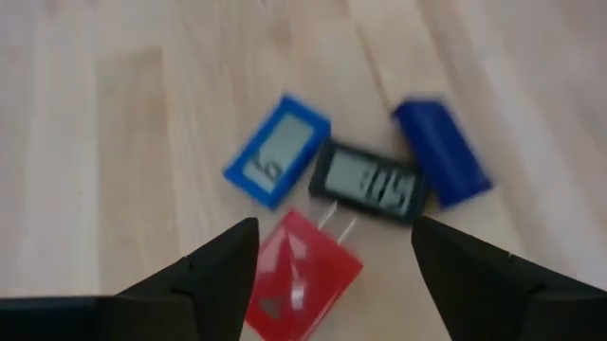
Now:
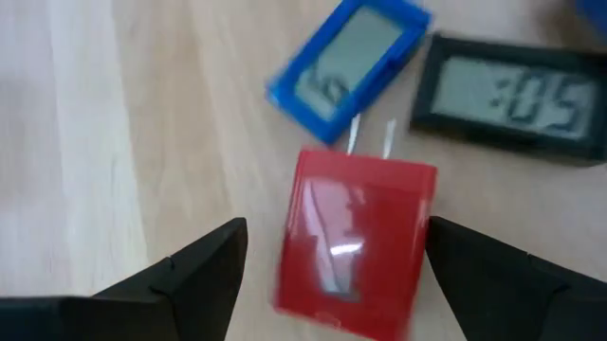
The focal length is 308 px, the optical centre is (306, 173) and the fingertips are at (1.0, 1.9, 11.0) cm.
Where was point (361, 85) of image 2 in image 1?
[290, 168]
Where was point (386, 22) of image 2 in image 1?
[302, 122]
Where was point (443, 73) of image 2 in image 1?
[332, 162]
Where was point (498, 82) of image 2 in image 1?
[363, 172]
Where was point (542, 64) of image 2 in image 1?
[387, 164]
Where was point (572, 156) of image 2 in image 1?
[399, 222]
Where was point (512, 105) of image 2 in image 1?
[370, 188]
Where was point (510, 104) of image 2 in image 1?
[369, 188]
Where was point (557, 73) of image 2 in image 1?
[395, 171]
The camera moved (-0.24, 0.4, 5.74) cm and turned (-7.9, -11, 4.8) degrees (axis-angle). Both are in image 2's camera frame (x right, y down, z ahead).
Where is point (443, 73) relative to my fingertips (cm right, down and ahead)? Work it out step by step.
Match in image 1: (332, 162)
Lens distortion: small
Without the rotation = (332, 162) rotated by (7.9, 11, -4.8) degrees = (391, 113)
Parallax in x = 391 - 443 = -52 px
Pixels from centre = 391 - 306 = 85 px
Depth = (focal length · move right - pixels from centre · move ahead) / parallax = (308 · (-0.24) - 85 · 5.74) / (-52) = (-73.92 - 487.9) / (-52) = -561.82 / (-52) = 10.8 cm
Right of the camera = (x - centre x) · depth / focal length = (443 - 306) · 10.8 / 308 = 4.8 cm
Down from the camera = (y - centre y) · depth / focal length = (73 - 173) · 10.8 / 308 = -3.5 cm
From the fingertips = (right, down, depth) - fingertips = (4.8, -3.5, 10.8) - (1.0, 1.9, 11.0) = (3.8, -5.4, -0.2) cm
Would the fingertips close on that exact spot? no
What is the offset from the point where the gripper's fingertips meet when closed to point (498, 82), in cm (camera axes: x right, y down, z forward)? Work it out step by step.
Match in image 1: (363, 172)
Lens distortion: small
Without the rotation = (363, 172) rotated by (7.9, 11, -4.8) degrees = (426, 120)
Parallax in x = 426 - 498 = -72 px
Pixels from centre = 426 - 306 = 120 px
Depth = (focal length · move right - pixels from centre · move ahead) / parallax = (308 · (-0.24) - 120 · 5.74) / (-72) = (-73.92 - 688.8) / (-72) = -762.72 / (-72) = 10.6 cm
Right of the camera = (x - centre x) · depth / focal length = (498 - 306) · 10.6 / 308 = 6.6 cm
Down from the camera = (y - centre y) · depth / focal length = (82 - 173) · 10.6 / 308 = -3.1 cm
From the fingertips = (right, down, depth) - fingertips = (6.6, -3.1, 10.6) - (1.0, 1.9, 11.0) = (5.6, -5.0, -0.4) cm
Would the fingertips close on that exact spot? no
